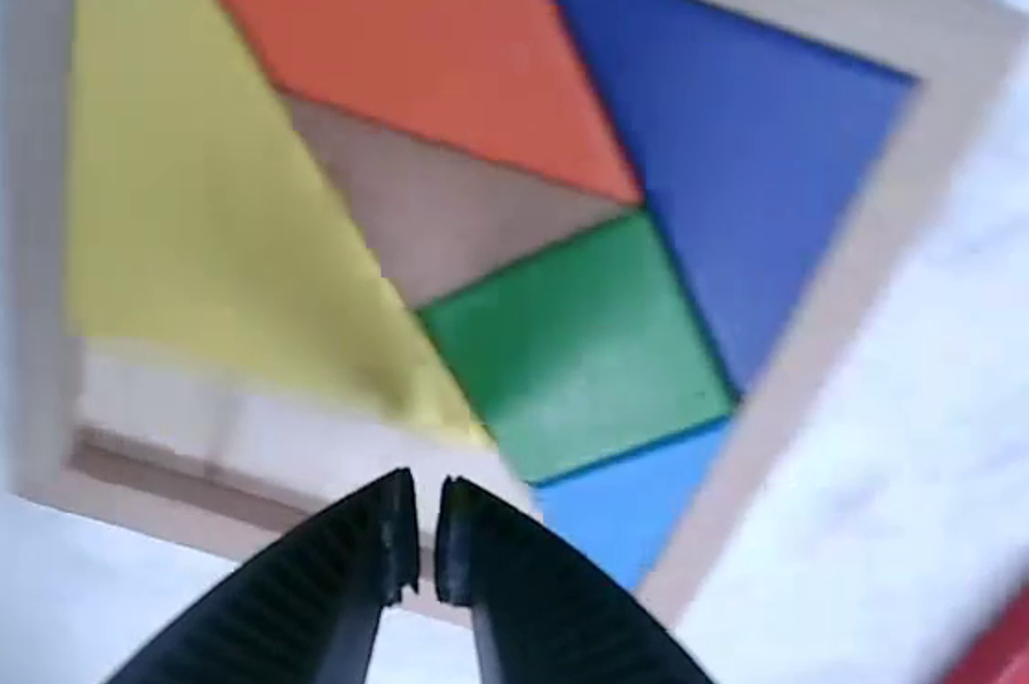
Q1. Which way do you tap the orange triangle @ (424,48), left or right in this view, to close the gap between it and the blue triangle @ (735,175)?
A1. right

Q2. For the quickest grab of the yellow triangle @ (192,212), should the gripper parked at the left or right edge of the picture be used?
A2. left

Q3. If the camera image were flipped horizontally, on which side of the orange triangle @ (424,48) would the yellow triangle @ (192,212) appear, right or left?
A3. right

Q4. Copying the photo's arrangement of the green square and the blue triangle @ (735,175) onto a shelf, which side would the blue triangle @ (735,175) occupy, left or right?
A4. right

